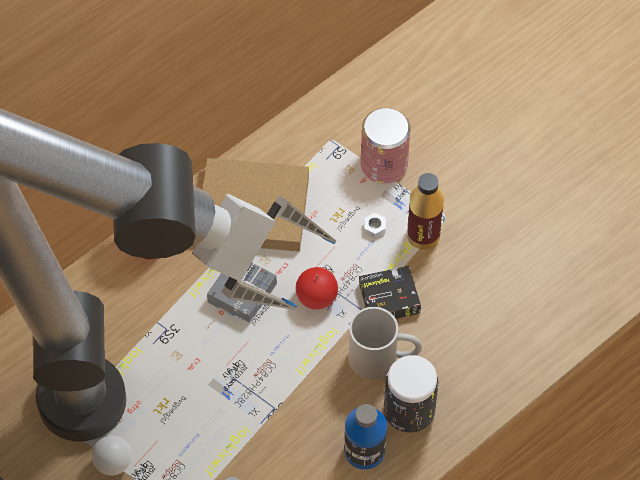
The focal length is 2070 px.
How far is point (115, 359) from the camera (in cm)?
306.7
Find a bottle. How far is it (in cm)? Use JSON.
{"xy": [425, 213], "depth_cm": 306.7}
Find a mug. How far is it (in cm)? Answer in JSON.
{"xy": [376, 343], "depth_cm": 307.6}
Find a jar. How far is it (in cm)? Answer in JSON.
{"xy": [410, 394], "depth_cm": 291.4}
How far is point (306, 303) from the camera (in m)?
3.08
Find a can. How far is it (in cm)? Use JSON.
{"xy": [385, 145], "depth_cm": 312.5}
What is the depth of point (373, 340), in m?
3.08
